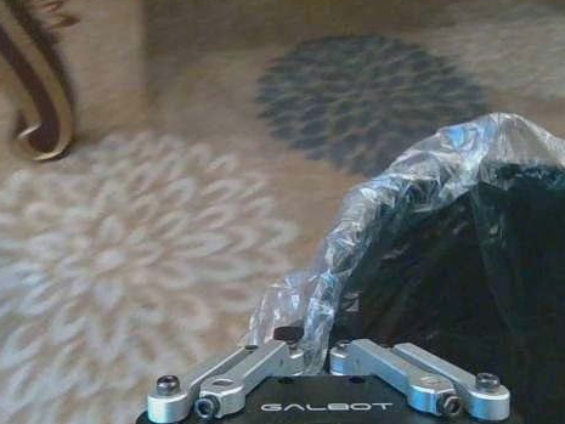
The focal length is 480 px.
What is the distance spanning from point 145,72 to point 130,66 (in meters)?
0.032

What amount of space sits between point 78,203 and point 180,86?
27.2 cm

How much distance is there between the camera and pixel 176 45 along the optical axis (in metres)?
0.870

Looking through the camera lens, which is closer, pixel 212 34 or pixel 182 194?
pixel 182 194

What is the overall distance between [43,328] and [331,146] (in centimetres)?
44.2

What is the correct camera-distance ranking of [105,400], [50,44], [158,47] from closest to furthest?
[105,400] < [50,44] < [158,47]

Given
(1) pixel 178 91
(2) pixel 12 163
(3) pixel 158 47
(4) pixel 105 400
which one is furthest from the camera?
(3) pixel 158 47

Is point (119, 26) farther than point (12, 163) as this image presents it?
Yes

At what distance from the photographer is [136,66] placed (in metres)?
0.827

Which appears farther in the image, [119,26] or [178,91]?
[119,26]

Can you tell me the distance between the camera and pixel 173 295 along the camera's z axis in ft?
1.782

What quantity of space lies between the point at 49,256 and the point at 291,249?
11.48 inches

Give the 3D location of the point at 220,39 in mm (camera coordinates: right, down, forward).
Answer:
(-113, -315, 884)

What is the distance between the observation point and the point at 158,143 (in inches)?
27.69

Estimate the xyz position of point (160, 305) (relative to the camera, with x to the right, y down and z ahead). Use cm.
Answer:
(-13.6, 10.5, 53.6)

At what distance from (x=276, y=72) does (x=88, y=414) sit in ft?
1.946

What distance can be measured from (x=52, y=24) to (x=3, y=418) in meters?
0.735

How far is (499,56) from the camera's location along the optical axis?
2.832ft

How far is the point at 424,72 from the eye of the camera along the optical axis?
2.723ft

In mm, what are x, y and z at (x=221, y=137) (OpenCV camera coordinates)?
(-90, -110, 715)

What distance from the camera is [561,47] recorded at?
2.909 feet

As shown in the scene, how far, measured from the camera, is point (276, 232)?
1.978 ft

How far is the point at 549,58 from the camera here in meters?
0.863
